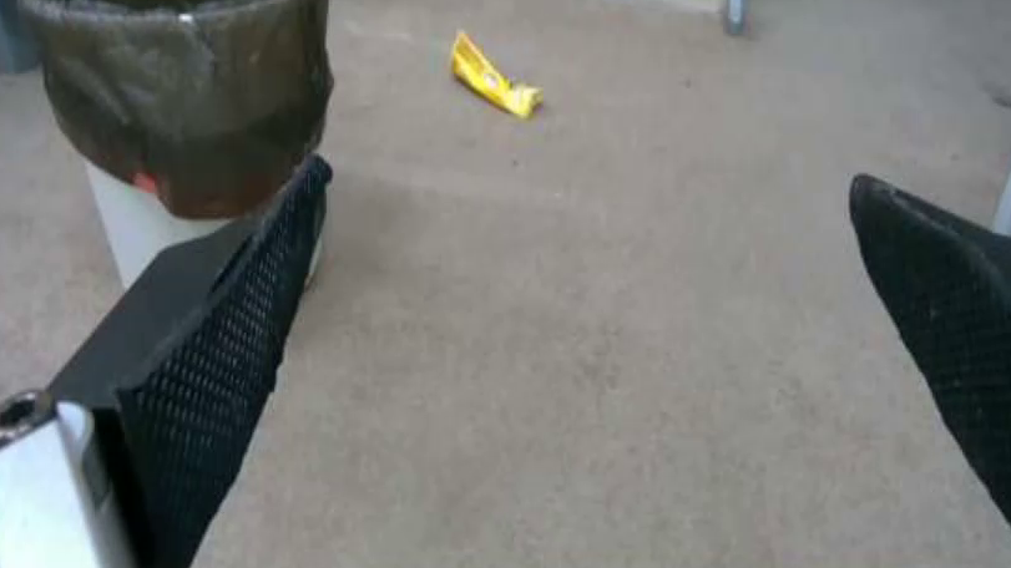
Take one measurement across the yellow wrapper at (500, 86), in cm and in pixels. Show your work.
True size ≈ 18.1 cm
Edge pixels: (451, 49), (534, 111)
Apparent size = sqrt((534 - 451)^2 + (111 - 49)^2) = 104 px
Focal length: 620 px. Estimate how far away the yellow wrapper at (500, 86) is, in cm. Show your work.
Distance from the camera = focal length * true size / apparent size = 620 * 18.1 / 104 = 107.9 cm
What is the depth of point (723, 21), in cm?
146.0
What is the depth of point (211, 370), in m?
0.075
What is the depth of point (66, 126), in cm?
52.2
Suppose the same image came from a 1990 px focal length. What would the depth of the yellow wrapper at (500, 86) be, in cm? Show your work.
Distance from the camera = focal length * true size / apparent size = 1990 * 18.1 / 104 = 346.3 cm
